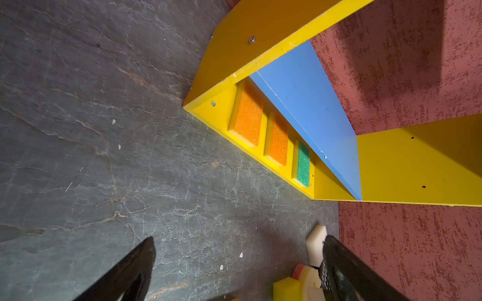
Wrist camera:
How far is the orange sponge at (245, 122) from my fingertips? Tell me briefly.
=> About 10.1 inches from the orange sponge at (245, 122).
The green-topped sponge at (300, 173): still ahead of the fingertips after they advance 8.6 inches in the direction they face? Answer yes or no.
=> Yes.
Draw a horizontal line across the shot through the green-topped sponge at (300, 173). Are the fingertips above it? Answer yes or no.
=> No.
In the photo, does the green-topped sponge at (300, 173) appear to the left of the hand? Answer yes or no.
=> No.
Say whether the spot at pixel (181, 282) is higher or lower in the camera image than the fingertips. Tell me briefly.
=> In the camera image, the spot at pixel (181, 282) appears lower than the fingertips.
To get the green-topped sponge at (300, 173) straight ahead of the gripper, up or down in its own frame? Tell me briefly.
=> You'd move down.
